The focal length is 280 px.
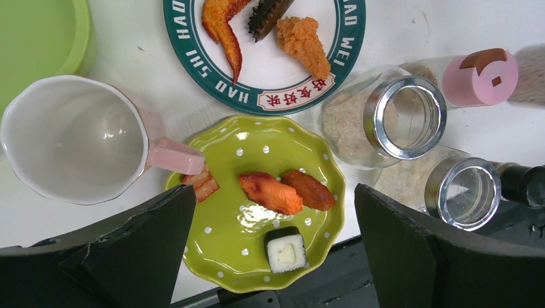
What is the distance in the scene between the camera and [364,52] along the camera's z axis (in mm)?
318

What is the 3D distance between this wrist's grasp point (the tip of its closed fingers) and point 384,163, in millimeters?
140

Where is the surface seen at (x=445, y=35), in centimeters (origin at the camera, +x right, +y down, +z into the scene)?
(20.5, -14.7, 33.5)

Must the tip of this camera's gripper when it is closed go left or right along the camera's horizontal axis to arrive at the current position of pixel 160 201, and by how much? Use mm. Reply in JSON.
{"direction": "left", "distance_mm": 46}

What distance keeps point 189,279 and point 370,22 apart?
35.8 centimetres

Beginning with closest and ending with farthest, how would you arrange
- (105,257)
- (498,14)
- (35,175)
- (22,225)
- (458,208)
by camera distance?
(105,257) → (35,175) → (458,208) → (22,225) → (498,14)

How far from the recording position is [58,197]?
17.4cm

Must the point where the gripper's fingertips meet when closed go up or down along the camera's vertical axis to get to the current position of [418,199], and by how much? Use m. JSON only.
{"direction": "down", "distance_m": 0.022}

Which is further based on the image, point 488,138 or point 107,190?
point 488,138

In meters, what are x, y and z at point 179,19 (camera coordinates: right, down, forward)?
(-0.091, -0.130, 0.261)

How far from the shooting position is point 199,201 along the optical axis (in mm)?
286

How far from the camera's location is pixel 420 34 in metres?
0.328

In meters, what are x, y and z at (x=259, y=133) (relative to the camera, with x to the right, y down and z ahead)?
(-0.018, -0.025, 0.298)

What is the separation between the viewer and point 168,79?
0.924 feet

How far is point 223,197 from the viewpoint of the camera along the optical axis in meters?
0.301

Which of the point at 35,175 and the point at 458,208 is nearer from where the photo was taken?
the point at 35,175

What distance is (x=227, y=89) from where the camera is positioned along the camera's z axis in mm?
280

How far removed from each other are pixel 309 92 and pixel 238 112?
3.10 inches

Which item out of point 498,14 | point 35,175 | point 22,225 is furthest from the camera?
point 498,14

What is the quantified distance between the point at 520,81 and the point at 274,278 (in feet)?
1.337

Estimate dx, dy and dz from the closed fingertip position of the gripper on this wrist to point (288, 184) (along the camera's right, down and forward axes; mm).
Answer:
(15, 11, 152)

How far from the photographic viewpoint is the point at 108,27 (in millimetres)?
266

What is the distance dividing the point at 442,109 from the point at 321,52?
0.400 ft

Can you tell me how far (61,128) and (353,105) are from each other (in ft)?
0.759

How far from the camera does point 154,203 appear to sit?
0.361ft

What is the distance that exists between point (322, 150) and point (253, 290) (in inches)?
6.74

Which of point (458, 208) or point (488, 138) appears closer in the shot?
point (458, 208)
